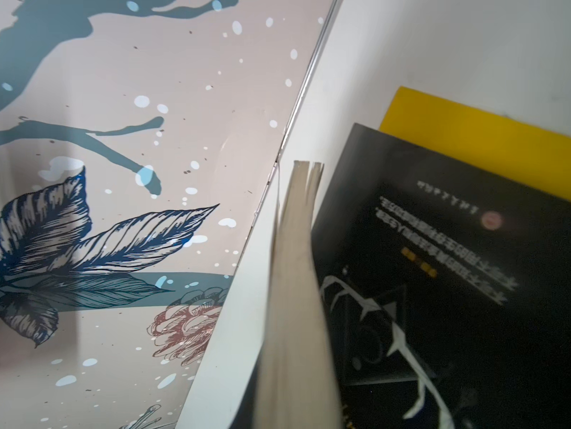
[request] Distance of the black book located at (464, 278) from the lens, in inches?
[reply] It's roughly 3.6 inches from the lens.
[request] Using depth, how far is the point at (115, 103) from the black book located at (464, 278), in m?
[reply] It comes to 0.327 meters.
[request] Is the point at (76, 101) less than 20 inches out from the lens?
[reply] Yes
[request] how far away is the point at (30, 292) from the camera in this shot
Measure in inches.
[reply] Its depth is about 13.7 inches.
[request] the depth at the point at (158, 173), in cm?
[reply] It's 31.4 centimeters away.
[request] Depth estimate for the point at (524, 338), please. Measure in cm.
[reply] I'd say 7.7 centimeters.
